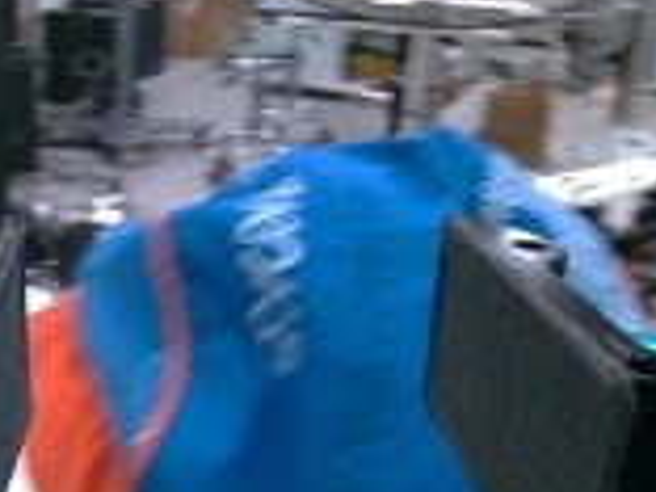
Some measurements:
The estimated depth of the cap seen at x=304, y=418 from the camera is 17.6 cm.
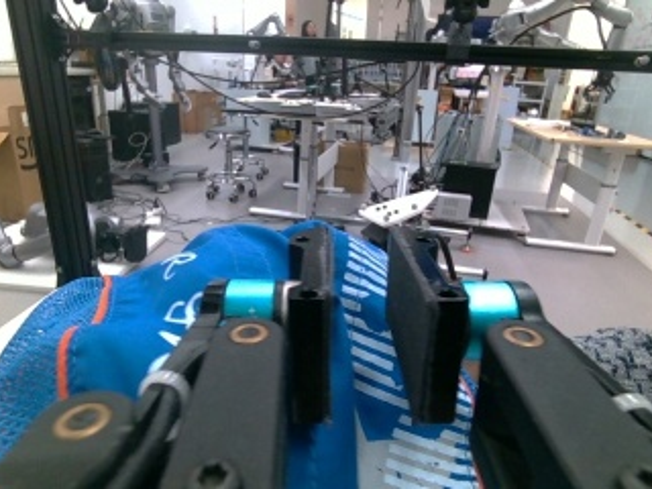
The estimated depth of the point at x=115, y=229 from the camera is 210.3 cm.
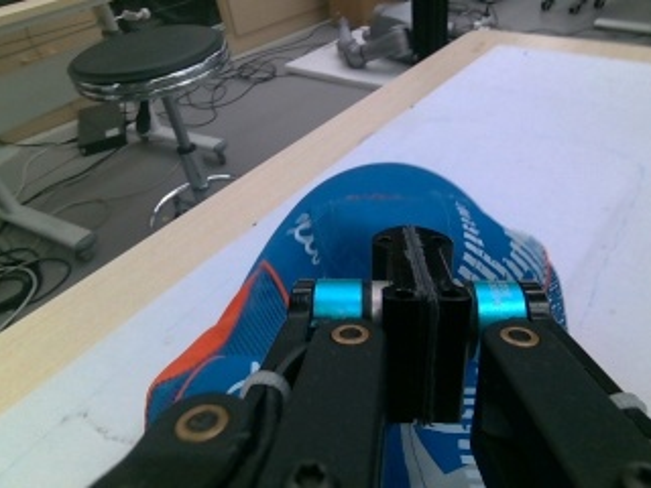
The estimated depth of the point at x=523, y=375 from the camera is 6.0 cm.
